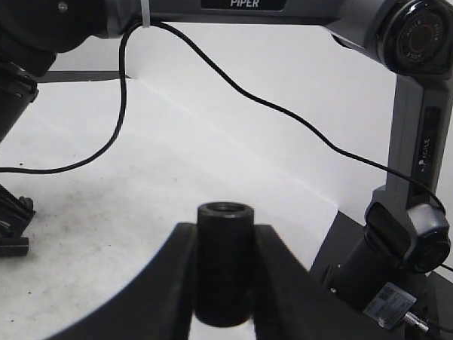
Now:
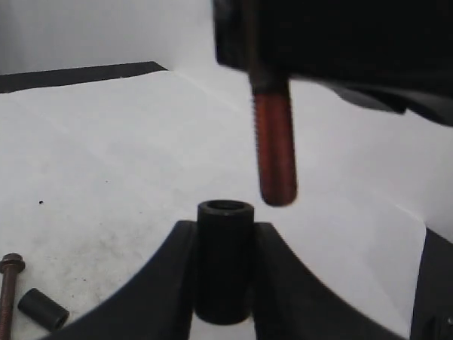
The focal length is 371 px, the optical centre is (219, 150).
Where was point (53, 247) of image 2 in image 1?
[34, 194]
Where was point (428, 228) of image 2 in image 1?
[339, 211]
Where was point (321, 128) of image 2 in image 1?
[258, 129]
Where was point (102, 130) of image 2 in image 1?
[72, 119]
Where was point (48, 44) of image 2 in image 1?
hidden
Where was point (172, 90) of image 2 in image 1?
[134, 94]
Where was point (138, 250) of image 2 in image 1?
[100, 202]
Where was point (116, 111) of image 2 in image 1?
[84, 107]
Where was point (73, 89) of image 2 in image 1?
[47, 87]
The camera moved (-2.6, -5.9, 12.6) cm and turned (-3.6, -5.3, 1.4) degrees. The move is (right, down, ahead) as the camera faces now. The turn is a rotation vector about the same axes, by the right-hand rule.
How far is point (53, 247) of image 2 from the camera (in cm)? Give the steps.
Match in image 1: (34, 194)
Lens distortion: small
Corrected for the turn = (34, 194) rotated by (3.6, 5.3, -1.4) degrees = (77, 173)
Disparity in y = 173 - 247 = -74 px
Pixels from centre = 173 - 150 = 23 px
Depth = (focal length · move down - pixels from centre · move ahead) / disparity = (371 · (-5.9) - 23 · 12.6) / (-74) = (-2188.9 - 289.8) / (-74) = -2478.7 / (-74) = 33.5 cm
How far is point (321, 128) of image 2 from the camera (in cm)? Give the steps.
Match in image 1: (258, 129)
Lens distortion: small
Corrected for the turn = (258, 129) rotated by (3.6, 5.3, -1.4) degrees = (293, 104)
Disparity in x = 293 - 321 = -28 px
Pixels from centre = 293 - 219 = 74 px
Depth = (focal length · move right - pixels from centre · move ahead) / disparity = (371 · (-2.6) - 74 · 12.6) / (-28) = (-964.6 - 932.4) / (-28) = -1897 / (-28) = 67.8 cm
